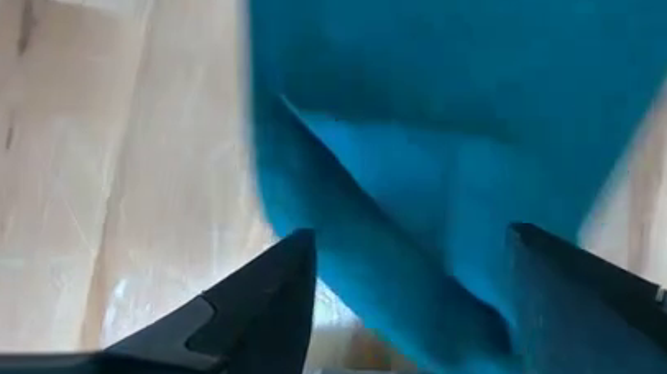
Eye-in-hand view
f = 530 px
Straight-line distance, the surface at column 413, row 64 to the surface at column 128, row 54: 0.098 metres.
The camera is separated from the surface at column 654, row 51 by 0.217 metres.
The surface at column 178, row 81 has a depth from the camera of 0.177 metres.
